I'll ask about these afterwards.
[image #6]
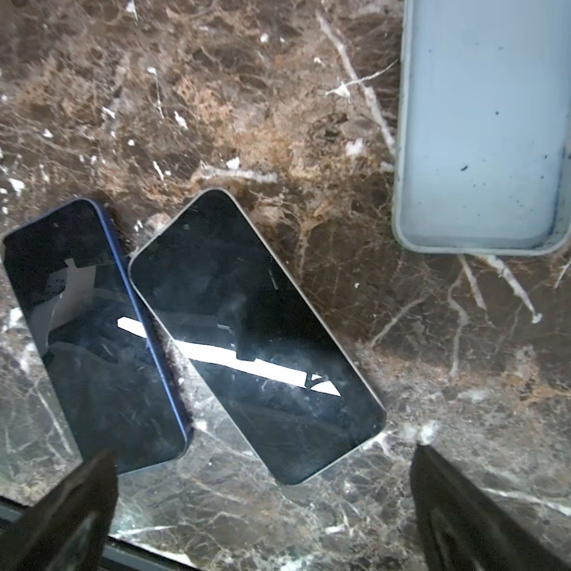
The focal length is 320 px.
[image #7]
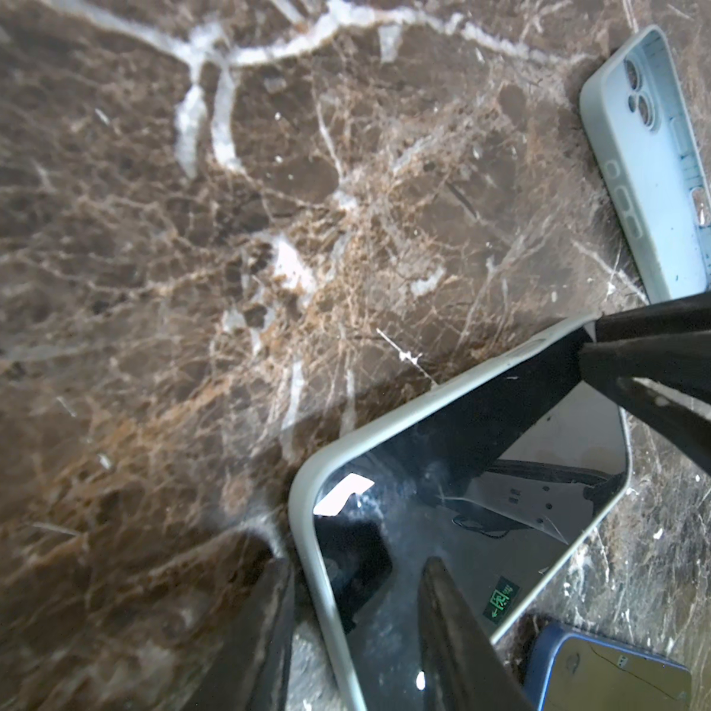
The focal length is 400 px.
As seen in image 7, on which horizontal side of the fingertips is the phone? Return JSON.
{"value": "right"}
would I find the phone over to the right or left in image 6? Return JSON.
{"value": "left"}
